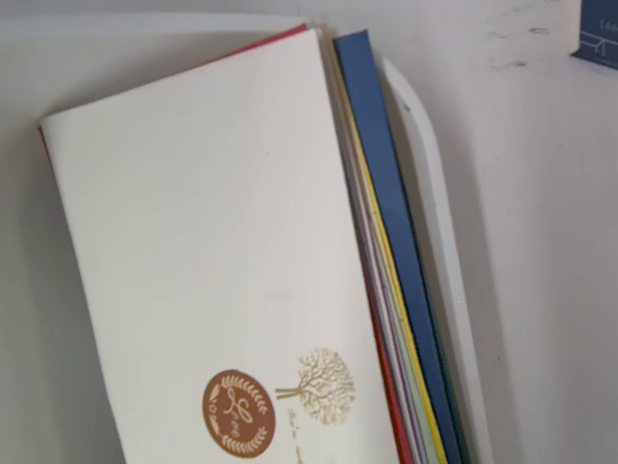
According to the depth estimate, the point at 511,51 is two hundred sixty-three millimetres from the camera.
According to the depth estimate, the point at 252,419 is one hundred seventy-seven millimetres from the camera.
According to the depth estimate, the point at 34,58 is one hundred sixty-seven millimetres from the camera.
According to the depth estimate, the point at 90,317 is one hundred ninety-seven millimetres from the camera.
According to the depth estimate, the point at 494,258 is two hundred fifty-one millimetres from the camera.
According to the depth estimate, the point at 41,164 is two hundred eight millimetres from the camera.
